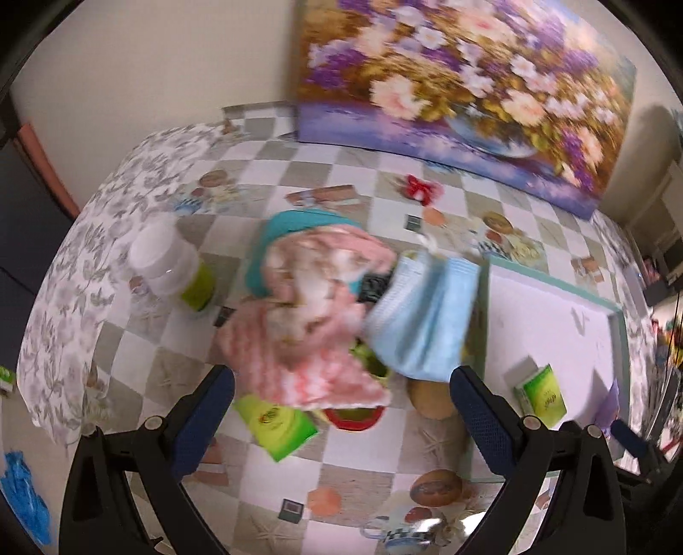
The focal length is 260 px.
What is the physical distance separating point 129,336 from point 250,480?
21.7cm

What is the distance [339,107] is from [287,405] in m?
0.402

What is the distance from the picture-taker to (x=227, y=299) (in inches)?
10.35

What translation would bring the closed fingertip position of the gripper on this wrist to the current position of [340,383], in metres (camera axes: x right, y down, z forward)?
(0.001, 0.027, 0.041)

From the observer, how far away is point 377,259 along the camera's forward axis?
14.9 centimetres

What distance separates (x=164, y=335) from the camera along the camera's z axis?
0.242 meters

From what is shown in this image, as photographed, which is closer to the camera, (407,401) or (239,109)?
(407,401)

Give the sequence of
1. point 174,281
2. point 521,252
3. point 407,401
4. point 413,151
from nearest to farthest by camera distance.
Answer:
point 174,281
point 407,401
point 521,252
point 413,151

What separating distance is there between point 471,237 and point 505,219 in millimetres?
86

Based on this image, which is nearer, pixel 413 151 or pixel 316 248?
pixel 316 248

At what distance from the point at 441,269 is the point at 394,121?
29.5cm

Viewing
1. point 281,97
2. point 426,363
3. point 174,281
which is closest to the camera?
point 426,363

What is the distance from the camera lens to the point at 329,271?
0.134 metres

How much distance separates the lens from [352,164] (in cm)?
35.9

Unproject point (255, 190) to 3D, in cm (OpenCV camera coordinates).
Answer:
(-12.0, -14.4, 33.4)

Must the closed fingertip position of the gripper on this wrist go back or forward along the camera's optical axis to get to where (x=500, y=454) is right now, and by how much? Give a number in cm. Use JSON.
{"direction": "back", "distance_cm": 6.9}

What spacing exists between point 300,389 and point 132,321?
0.246m

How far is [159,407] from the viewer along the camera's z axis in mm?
206

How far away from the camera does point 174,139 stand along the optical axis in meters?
0.428

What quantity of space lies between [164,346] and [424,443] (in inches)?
11.11

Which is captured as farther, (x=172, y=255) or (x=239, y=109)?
(x=239, y=109)

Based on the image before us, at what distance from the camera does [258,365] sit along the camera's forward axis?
179mm

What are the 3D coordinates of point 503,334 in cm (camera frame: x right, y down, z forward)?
(17.8, 4.5, 24.4)

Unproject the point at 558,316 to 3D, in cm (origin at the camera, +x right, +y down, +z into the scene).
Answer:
(28.3, 3.1, 25.2)

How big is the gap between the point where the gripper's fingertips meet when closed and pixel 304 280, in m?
0.045

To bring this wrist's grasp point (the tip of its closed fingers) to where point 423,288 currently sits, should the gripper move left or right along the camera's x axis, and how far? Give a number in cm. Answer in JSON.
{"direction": "right", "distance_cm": 5.9}

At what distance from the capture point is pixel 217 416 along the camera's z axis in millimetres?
86
